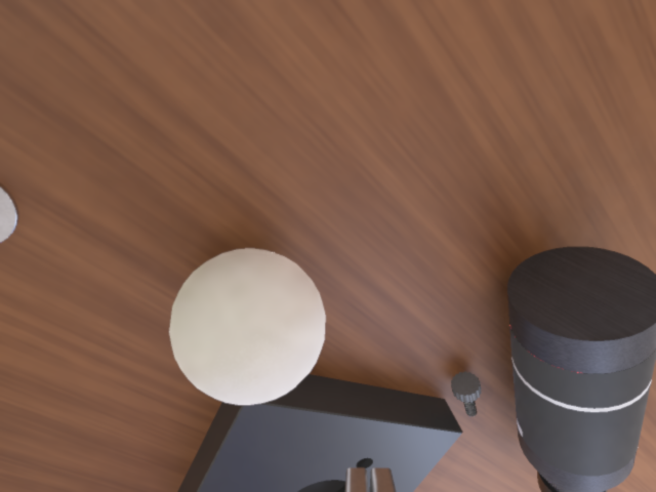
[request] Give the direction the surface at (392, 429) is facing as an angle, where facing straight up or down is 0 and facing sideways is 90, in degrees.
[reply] roughly 0 degrees
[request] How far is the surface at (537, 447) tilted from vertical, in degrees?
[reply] roughly 18 degrees
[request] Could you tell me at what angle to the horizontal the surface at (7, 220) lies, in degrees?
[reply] roughly 0 degrees
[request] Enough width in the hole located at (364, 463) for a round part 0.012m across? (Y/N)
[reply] N
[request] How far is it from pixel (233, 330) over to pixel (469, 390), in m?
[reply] roughly 0.120m
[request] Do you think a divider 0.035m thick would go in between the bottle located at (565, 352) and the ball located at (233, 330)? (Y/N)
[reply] Y
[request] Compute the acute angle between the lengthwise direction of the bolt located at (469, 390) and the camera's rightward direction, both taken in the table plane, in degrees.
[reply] roughly 72 degrees
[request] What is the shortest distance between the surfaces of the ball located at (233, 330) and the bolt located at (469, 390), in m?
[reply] roughly 0.082m
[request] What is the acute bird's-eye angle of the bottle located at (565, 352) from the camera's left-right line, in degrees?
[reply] roughly 74 degrees
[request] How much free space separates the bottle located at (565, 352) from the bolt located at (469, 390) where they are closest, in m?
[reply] roughly 0.013m
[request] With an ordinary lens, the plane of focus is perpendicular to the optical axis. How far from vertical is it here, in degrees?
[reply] roughly 57 degrees
